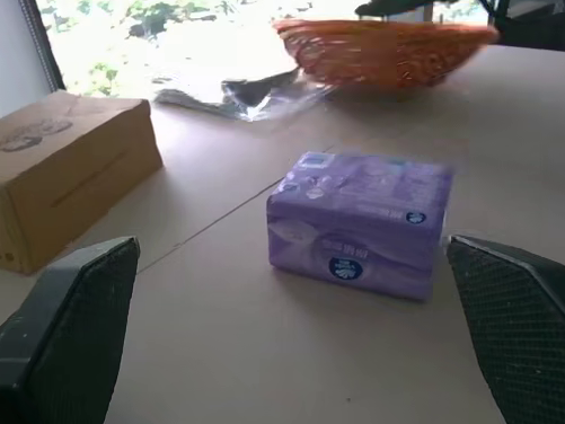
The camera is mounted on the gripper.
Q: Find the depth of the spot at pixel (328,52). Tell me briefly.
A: The distance between the lens and the spot at pixel (328,52) is 524 mm.
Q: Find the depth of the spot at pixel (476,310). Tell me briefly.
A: The distance between the lens and the spot at pixel (476,310) is 92 mm.
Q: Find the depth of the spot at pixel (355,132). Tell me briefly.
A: The distance between the lens and the spot at pixel (355,132) is 512 mm.
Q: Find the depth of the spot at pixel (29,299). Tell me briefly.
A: The distance between the lens and the spot at pixel (29,299) is 64 mm.
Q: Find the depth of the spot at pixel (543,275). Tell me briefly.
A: The distance between the lens and the spot at pixel (543,275) is 74 mm.
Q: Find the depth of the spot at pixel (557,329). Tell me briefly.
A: The distance between the lens and the spot at pixel (557,329) is 67 mm.
